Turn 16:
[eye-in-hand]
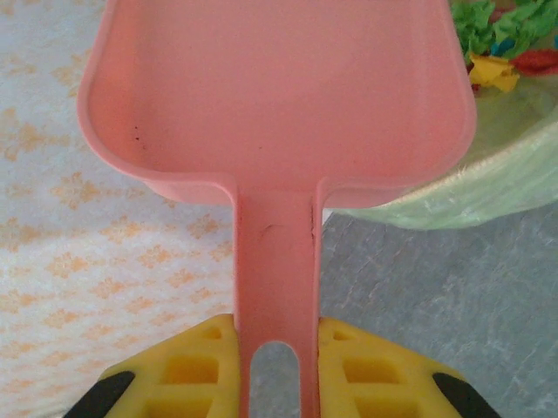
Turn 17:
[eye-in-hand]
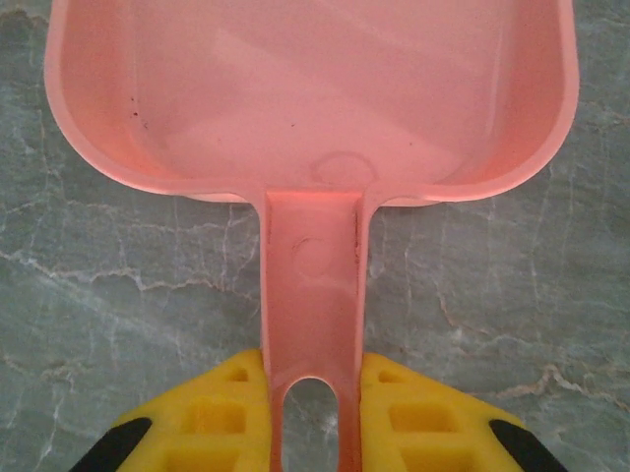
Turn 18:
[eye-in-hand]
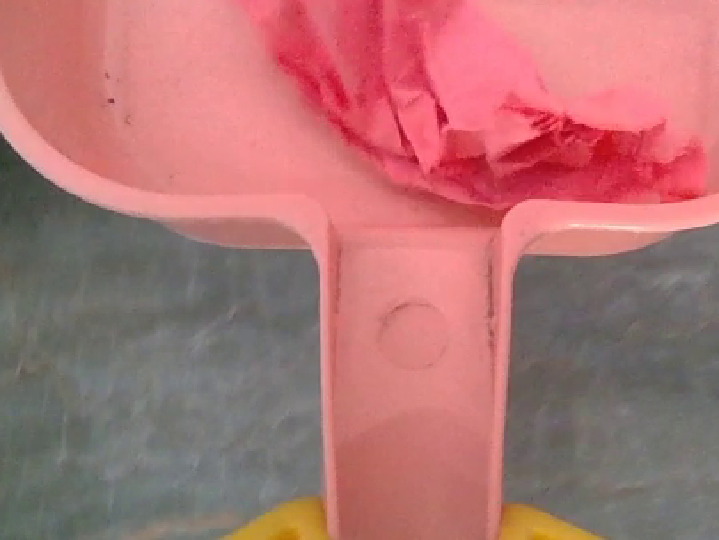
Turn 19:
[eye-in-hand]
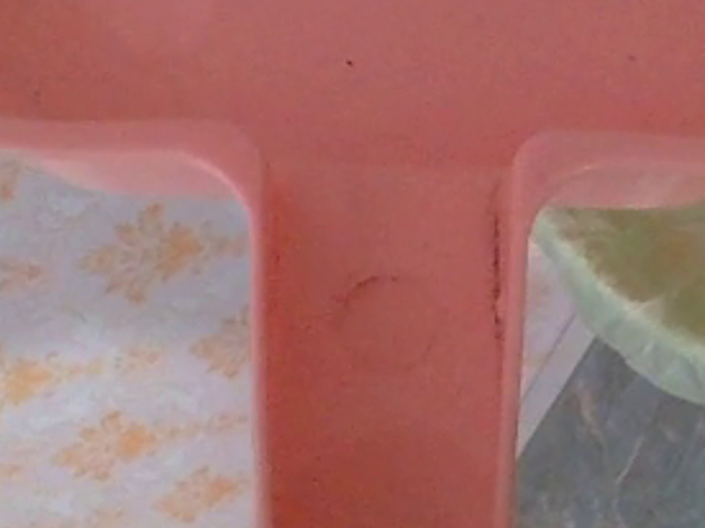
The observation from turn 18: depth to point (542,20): 130 millimeters
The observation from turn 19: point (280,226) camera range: 90 millimeters
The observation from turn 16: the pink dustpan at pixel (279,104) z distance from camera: 142 millimeters
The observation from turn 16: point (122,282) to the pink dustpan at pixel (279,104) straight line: 523 millimeters
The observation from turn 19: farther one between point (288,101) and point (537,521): Point (537,521)
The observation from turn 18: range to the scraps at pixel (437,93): 128 millimeters
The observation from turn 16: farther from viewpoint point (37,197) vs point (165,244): Point (165,244)
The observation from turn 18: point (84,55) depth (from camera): 132 millimeters
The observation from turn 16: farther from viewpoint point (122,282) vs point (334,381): Point (122,282)
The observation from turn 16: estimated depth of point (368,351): 71 millimeters
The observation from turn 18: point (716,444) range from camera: 274 millimeters
